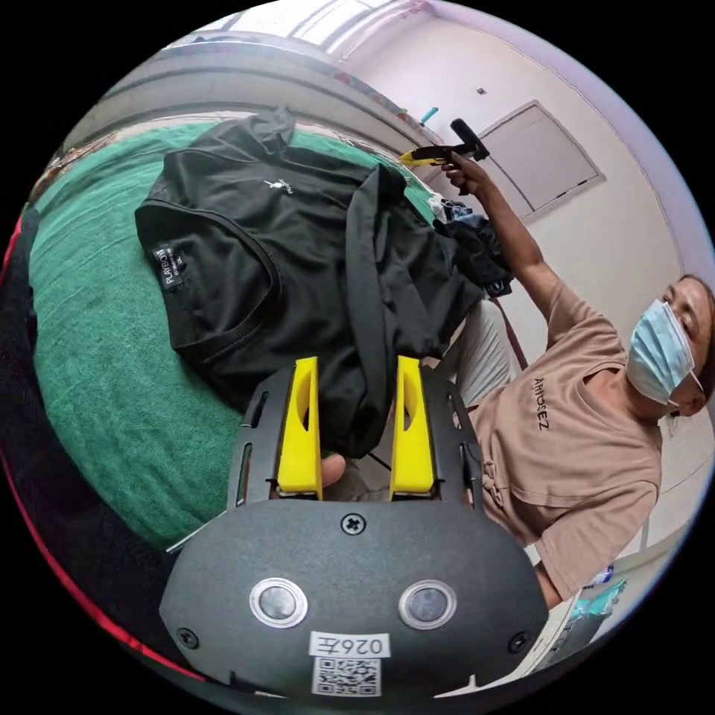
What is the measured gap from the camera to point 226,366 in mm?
172

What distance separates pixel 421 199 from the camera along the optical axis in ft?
2.52

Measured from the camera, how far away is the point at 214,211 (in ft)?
0.65

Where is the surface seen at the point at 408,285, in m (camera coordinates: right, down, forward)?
(0.091, -0.151, 0.379)

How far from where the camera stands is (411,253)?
1.518 ft

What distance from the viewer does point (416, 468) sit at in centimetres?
6.7

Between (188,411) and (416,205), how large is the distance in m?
0.96

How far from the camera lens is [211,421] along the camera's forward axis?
15.8 centimetres

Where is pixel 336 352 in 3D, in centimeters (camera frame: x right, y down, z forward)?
(-3.0, -1.4, 25.1)

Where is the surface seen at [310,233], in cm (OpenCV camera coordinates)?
(-7.8, -20.2, 28.2)

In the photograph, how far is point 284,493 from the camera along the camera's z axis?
6.0 centimetres

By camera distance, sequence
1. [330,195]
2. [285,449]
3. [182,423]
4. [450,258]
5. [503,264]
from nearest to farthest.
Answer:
1. [285,449]
2. [182,423]
3. [330,195]
4. [450,258]
5. [503,264]

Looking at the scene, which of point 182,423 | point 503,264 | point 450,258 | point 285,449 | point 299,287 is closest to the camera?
point 285,449

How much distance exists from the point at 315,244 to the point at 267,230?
75 mm

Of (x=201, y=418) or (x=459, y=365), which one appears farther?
(x=459, y=365)

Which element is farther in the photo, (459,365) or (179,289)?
(459,365)

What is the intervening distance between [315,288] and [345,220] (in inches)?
8.52

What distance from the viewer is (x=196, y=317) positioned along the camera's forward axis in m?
0.17

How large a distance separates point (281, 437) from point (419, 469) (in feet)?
0.17

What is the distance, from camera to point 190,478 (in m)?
0.13

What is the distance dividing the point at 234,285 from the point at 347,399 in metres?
0.18

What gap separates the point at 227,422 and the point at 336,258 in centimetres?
27.0

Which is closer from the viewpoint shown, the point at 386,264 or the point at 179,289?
the point at 179,289
